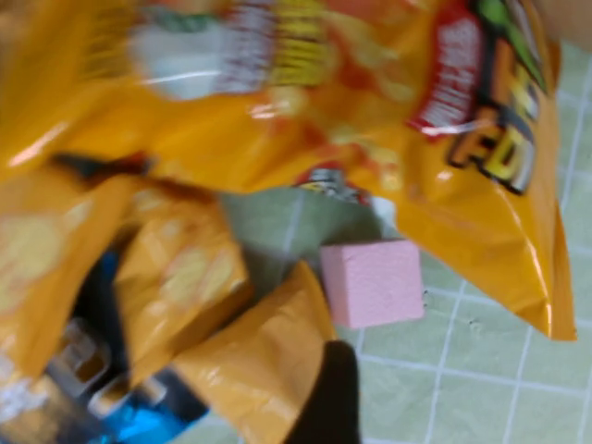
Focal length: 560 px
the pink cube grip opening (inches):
1.7
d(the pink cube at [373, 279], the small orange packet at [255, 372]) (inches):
2.6
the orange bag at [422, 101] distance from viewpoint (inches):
7.6
